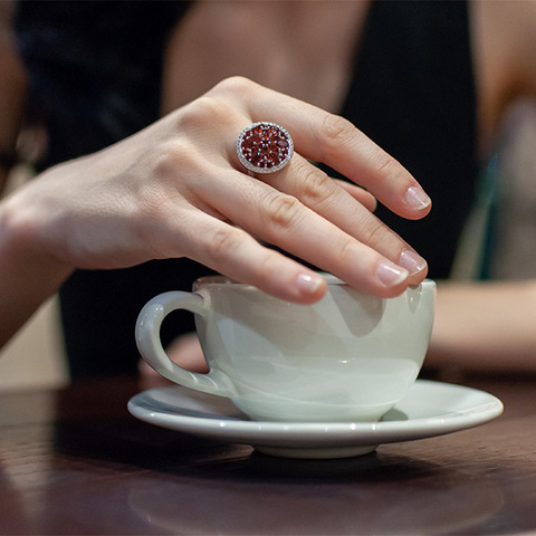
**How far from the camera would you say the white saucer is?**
The camera is 393 mm from the white saucer.

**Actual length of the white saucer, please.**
I'd say 143 mm.

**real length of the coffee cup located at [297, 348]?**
115 mm.

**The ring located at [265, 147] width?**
My estimate is 22 mm.

